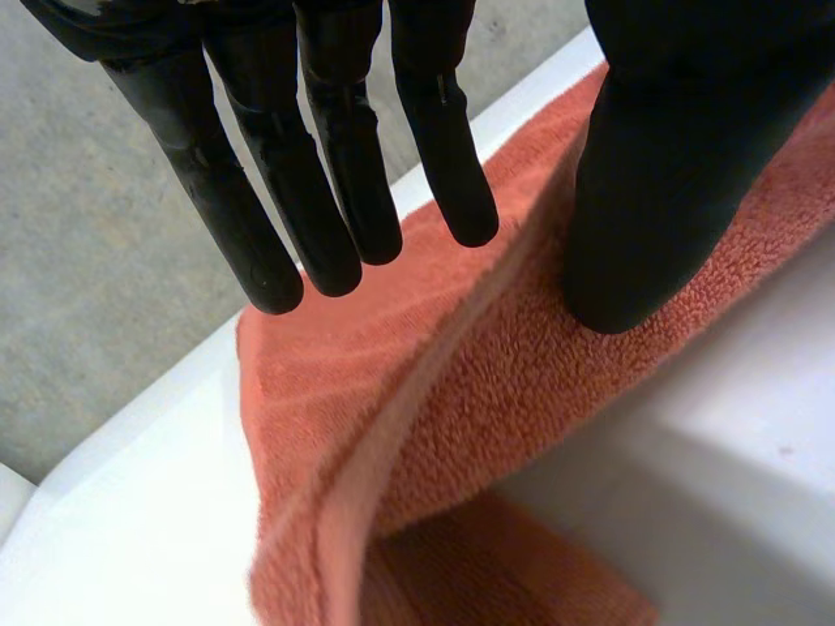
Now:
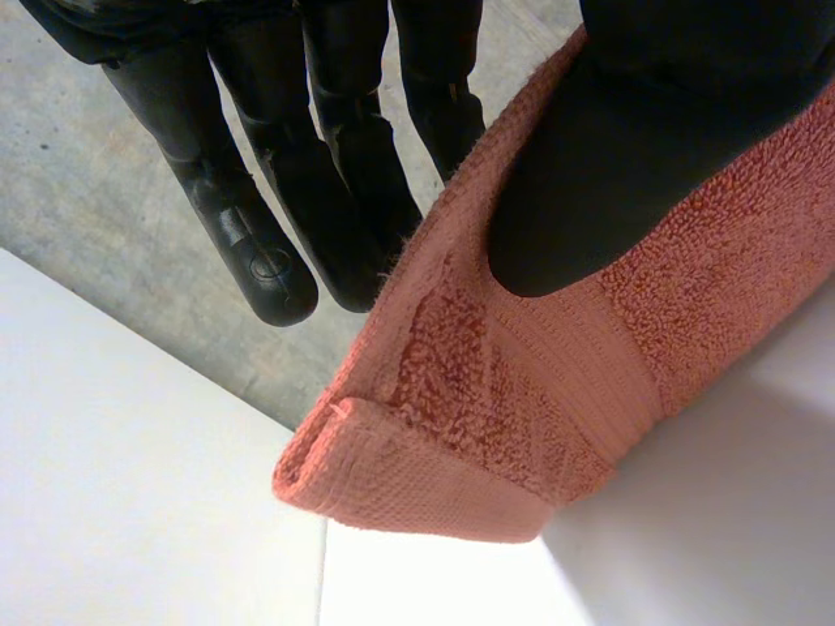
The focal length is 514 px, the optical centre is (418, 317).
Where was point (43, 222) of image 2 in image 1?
out of view
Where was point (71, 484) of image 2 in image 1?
out of view
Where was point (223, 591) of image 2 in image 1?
out of view
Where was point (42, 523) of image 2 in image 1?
out of view
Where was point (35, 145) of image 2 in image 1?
out of view
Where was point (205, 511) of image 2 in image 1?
out of view
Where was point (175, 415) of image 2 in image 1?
out of view
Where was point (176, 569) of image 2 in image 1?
out of view
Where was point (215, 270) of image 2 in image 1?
out of view
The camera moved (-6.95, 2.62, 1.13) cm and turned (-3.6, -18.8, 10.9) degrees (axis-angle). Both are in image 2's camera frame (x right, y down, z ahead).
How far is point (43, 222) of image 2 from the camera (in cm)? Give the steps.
Match in image 1: out of view, so can't triangulate
Estimated depth ≈ 58.0 cm
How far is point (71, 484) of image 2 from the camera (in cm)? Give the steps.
Match in image 1: out of view, so can't triangulate
Estimated depth ≈ 41.7 cm
